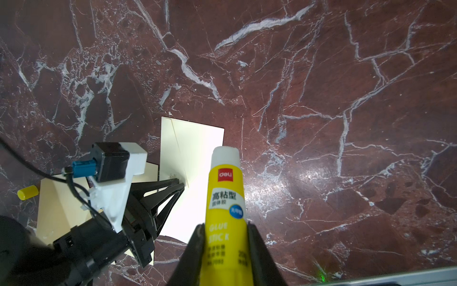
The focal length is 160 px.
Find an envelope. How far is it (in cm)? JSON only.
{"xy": [189, 140], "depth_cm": 27.0}
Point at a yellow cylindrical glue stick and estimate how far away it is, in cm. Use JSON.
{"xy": [226, 260], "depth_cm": 6.9}
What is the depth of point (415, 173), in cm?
20.3
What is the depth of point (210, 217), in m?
0.089
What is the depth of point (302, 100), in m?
0.218
